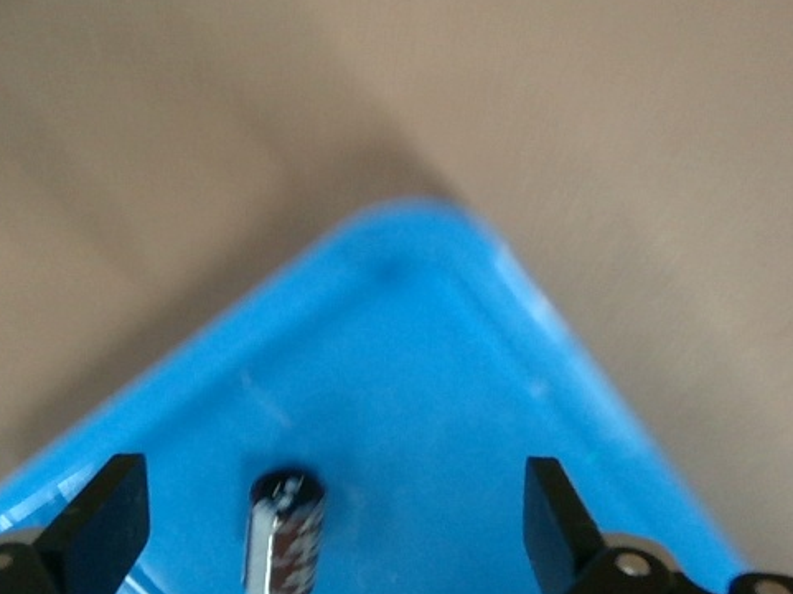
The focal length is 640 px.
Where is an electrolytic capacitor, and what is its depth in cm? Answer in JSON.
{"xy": [286, 537], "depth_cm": 26.3}
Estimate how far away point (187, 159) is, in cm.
23.4
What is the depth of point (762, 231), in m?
0.232
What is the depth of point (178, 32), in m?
0.221
